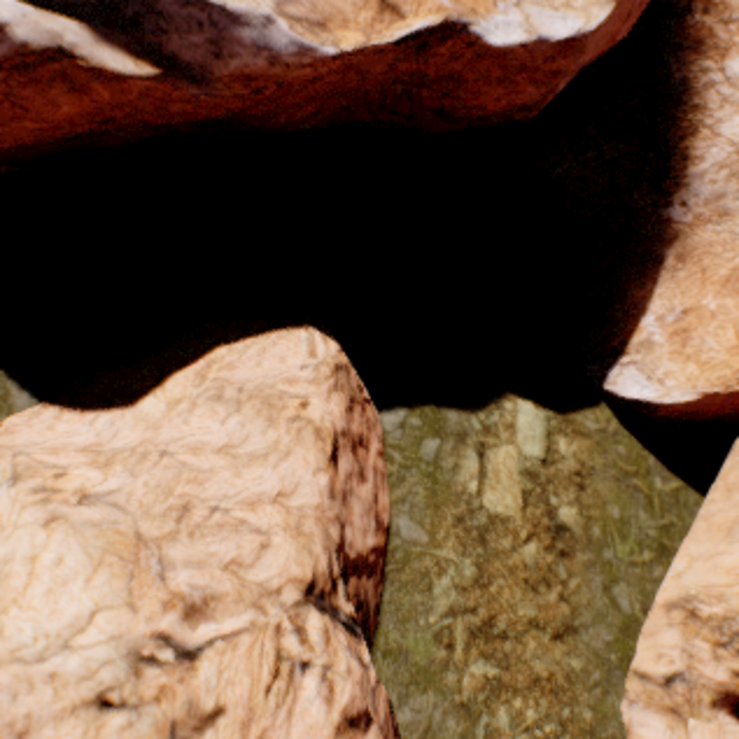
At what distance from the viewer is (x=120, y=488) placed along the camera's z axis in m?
15.6

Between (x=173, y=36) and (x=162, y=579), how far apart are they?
11687mm

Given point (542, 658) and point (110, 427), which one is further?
point (542, 658)

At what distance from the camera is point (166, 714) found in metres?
13.1

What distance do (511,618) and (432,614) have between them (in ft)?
8.78

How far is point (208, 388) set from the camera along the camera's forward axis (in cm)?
1786

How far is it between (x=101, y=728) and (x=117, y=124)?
13.3 metres

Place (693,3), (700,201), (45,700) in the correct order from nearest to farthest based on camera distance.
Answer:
(45,700) < (700,201) < (693,3)

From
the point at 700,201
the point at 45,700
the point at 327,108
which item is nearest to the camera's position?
the point at 45,700

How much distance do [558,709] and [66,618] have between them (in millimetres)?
13505

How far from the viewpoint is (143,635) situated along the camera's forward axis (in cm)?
1348

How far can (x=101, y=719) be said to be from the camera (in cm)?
1263

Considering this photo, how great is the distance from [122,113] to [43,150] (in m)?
2.40

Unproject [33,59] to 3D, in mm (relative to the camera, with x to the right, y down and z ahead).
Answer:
(-6329, -5879, 14332)

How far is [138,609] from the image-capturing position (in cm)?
1375

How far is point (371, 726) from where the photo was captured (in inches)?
576

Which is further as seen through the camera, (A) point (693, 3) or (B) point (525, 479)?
(A) point (693, 3)

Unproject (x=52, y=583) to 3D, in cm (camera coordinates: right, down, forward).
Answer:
(-568, 385, 1376)

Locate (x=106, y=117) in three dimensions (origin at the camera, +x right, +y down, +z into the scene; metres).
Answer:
(-6.06, -5.83, 17.45)

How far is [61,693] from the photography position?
41.7ft

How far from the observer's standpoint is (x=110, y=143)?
790 inches

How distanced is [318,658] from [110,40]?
1335cm
